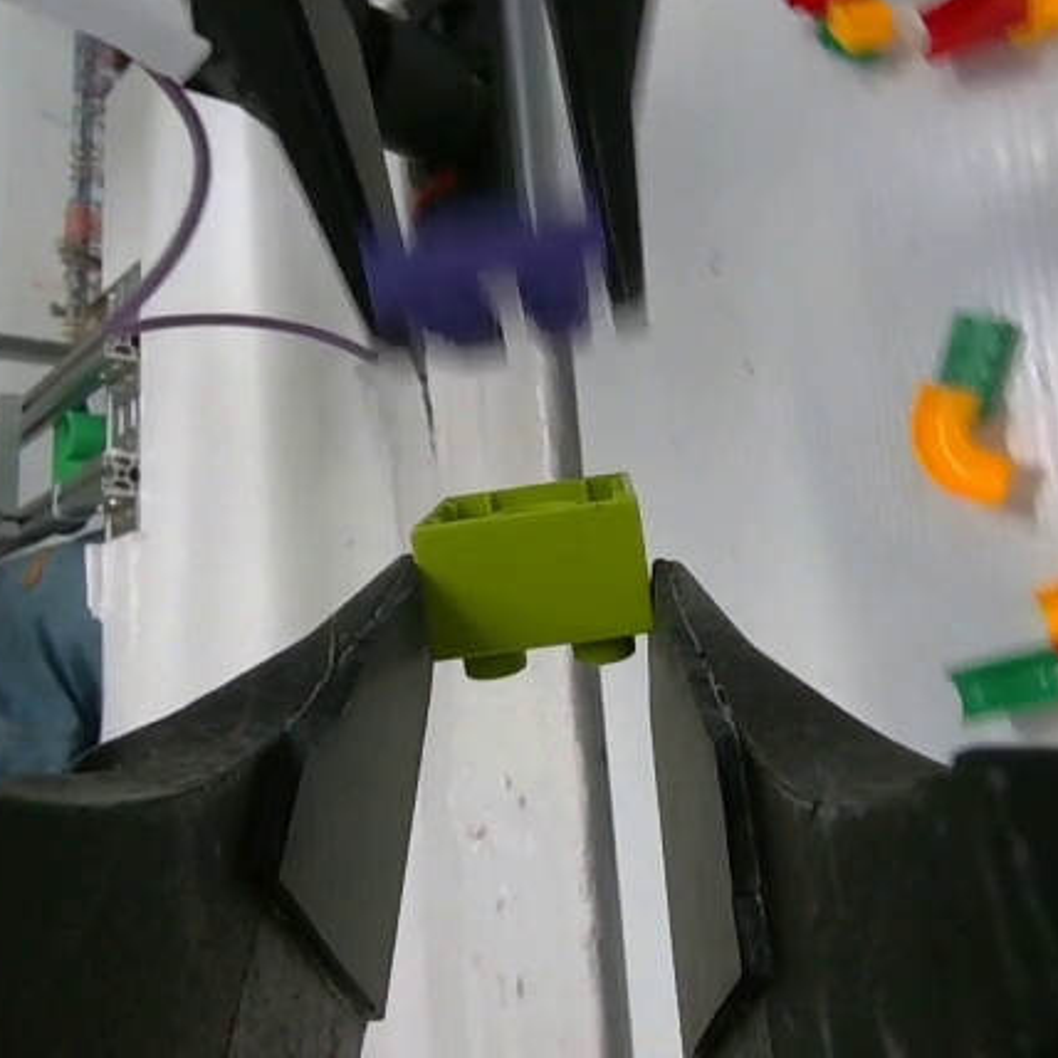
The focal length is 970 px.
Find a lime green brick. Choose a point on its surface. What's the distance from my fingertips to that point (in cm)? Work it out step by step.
Where the fingertips would meet: at (540, 580), depth ~ 14.9 cm
Lime green brick: at (537, 564), depth ~ 13.1 cm
Ahead = object depth - fingertip depth = 13.1 - 14.9 = -1.8 cm
Right of the fingertips ~ 0.0 cm
Down from the fingertips ~ -0.4 cm
Straight-line distance = sqrt(ahead**2 + right**2 + down**2) = sqrt((-1.8)**2 + 0.0**2 + (-0.4)**2) = 1.8 cm
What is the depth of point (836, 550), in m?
0.335
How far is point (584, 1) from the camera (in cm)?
12.1
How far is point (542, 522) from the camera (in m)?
0.131
